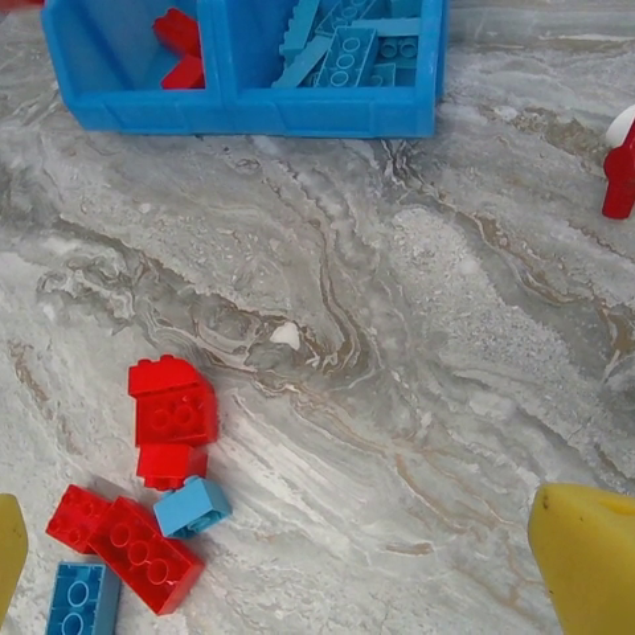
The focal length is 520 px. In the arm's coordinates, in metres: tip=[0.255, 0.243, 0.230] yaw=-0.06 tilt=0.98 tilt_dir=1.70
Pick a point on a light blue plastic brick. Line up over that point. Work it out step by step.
Light blue plastic brick: pixel (86, 594)
Going straight down, the gripper lands at: (388, 571)
Gap right in the picture ≈ -0.166 m
Gap up in the picture ≈ -0.009 m
Picture right, in the arm's axes = (cos(yaw), sin(yaw)) = (cos(-0.06), sin(-0.06)) = (0.998, -0.060)
Picture up, in the arm's axes = (-sin(yaw), cos(yaw)) = (0.060, 0.998)
Move = gap right · picture right + gap up · picture up = -0.166 · (0.998, -0.060) + (-0.009) · (0.060, 0.998) = (-0.166, 0.001) m
Target = tip + move = (0.255, 0.243) + (-0.166, 0.001) = (0.089, 0.244) m
Distance to move = √((-0.166)² + 0.001²) = 0.166 m
Already lined up (within 0.02 m)? 0.166 ≥ 0.02, so no
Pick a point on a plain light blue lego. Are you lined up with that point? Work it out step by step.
Plain light blue lego: pixel (294, 76)
Going straight down, the gripper lands at: (388, 571)
Gap right in the picture ≈ -0.026 m
Gap up in the picture ≈ 0.351 m
Picture right, in the arm's axes = (cos(yaw), sin(yaw)) = (cos(-0.06), sin(-0.06)) = (0.998, -0.060)
Picture up, in the arm's axes = (-sin(yaw), cos(yaw)) = (0.060, 0.998)
Move = gap right · picture right + gap up · picture up = -0.026 · (0.998, -0.060) + 0.351 · (0.060, 0.998) = (-0.005, 0.352) m
Target = tip + move = (0.255, 0.243) + (-0.005, 0.352) = (0.250, 0.595) m
Distance to move = √((-0.005)² + 0.352²) = 0.352 m
Lined up (within 0.02 m)? 0.352 ≥ 0.02, so no
